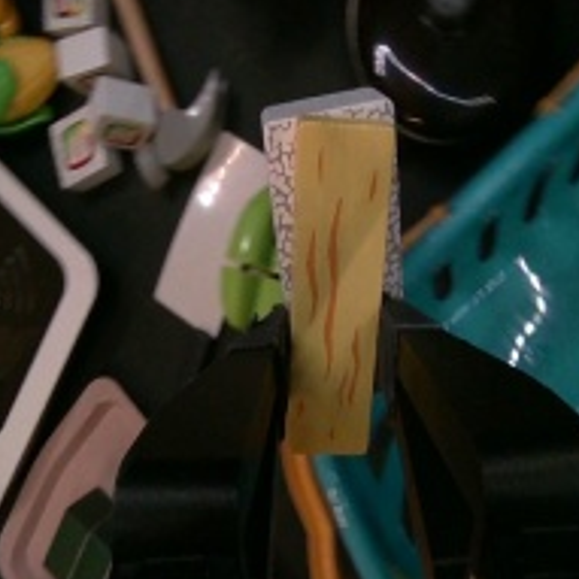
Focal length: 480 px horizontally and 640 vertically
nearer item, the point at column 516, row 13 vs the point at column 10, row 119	The point at column 516, row 13.
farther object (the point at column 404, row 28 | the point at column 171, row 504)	The point at column 404, row 28.
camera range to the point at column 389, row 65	28.3 centimetres.
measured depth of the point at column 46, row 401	34.5 centimetres.
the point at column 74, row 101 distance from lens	36.8 centimetres.
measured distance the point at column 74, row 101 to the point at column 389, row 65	24.3 centimetres.
